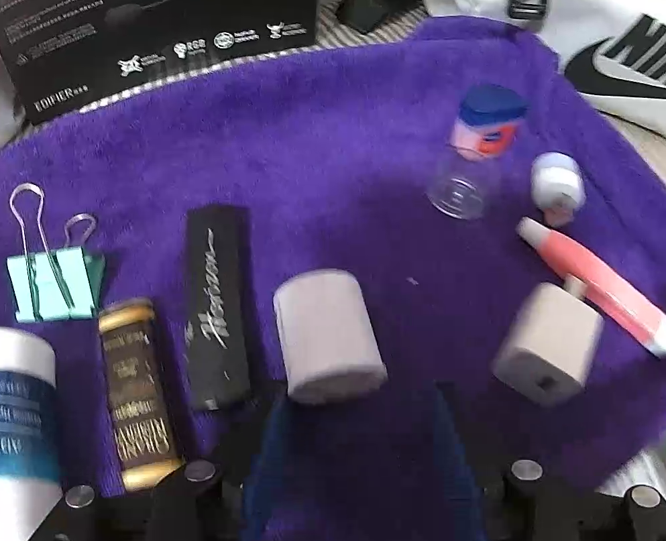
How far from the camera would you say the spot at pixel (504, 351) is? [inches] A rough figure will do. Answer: 5 inches
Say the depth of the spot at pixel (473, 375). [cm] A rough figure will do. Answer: 13 centimeters
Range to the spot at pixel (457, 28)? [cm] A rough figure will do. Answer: 21 centimeters
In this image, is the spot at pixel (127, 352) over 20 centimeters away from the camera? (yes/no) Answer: no
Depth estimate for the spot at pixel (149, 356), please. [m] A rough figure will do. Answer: 0.13 meters
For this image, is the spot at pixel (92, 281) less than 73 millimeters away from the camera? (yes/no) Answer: no
